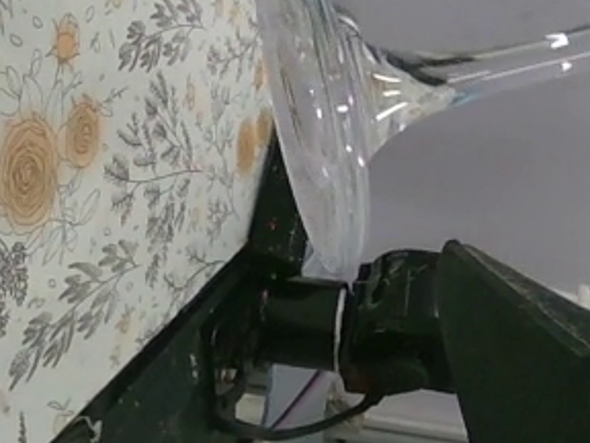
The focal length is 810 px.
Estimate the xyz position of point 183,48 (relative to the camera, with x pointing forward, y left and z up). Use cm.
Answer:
(41.4, 5.9, 9.1)

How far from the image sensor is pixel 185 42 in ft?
1.37

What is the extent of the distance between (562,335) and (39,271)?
23.2 centimetres

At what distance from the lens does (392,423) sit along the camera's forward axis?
34.60 inches

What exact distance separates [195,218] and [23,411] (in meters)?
0.18

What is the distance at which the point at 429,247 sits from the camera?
0.84 metres

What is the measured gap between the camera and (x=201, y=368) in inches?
19.07

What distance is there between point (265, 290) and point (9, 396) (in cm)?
29.0

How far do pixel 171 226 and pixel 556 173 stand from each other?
479 mm

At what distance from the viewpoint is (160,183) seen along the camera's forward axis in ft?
1.31

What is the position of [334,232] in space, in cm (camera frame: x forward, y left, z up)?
(15.8, -0.7, -0.2)

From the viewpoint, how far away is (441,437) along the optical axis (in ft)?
2.85

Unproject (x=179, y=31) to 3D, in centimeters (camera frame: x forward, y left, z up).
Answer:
(40.6, 6.0, 9.8)

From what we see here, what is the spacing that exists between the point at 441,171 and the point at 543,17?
0.565ft

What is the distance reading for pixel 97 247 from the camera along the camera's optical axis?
13.33 inches

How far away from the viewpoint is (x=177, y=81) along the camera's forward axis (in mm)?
408

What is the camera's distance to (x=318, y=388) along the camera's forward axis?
68.5cm

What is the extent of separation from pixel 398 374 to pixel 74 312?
255mm
